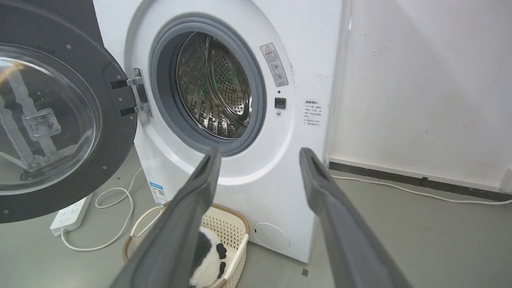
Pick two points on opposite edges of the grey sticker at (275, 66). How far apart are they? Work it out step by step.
Physical size: about 8.1 cm
Edge pixels: (266, 44), (283, 85)
Size in the image = sqrt((283 - 266)^2 + (85 - 44)^2) = 44 px
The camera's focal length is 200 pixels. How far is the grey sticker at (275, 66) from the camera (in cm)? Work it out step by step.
Distance = focal length * physical size / size in the image = 200 * 8.1 / 44 = 36.8 cm
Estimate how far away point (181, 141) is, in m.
0.583
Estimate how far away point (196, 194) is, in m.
0.083
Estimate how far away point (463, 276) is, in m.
0.510
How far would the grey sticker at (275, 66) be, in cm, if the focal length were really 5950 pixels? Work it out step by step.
Distance = focal length * physical size / size in the image = 5950 * 8.1 / 44 = 1095.3 cm
